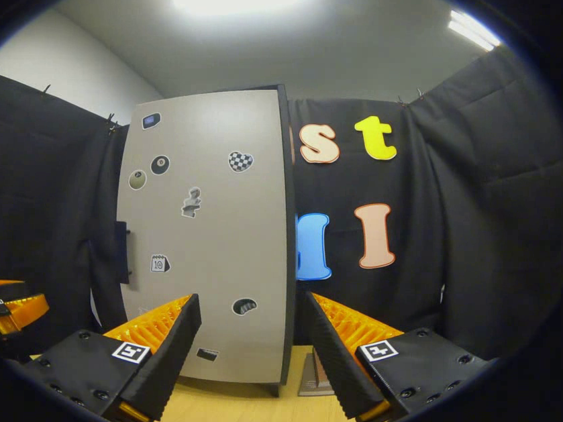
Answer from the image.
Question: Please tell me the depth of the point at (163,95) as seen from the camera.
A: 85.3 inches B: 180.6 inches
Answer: A

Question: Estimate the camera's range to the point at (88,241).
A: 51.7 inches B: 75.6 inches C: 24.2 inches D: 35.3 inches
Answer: D

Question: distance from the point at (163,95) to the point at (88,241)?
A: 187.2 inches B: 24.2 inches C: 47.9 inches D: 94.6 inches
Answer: D

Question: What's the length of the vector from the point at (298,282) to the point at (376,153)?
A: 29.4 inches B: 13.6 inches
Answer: A

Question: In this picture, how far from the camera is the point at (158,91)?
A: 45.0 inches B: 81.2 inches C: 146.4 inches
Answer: B

